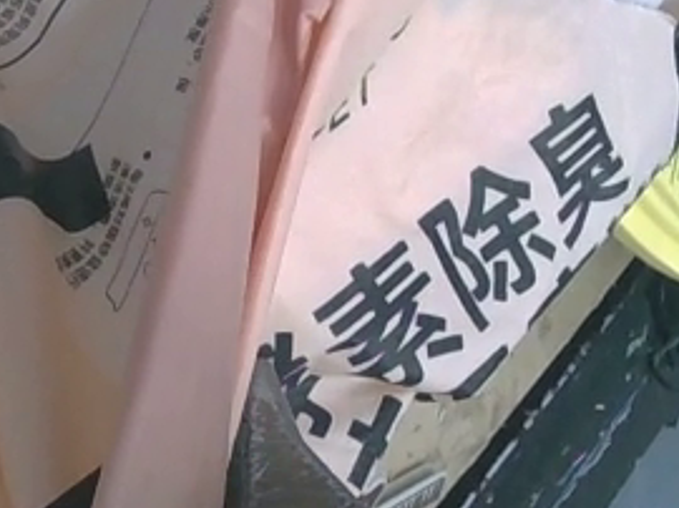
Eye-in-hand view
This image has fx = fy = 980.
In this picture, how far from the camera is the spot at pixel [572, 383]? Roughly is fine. 56cm.
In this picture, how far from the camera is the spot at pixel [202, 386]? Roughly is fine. 10cm.
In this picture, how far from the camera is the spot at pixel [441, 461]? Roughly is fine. 48cm.
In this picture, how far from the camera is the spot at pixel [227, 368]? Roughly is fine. 10cm.
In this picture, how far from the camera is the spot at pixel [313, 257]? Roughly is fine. 15cm.
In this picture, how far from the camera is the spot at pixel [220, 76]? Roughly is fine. 11cm.
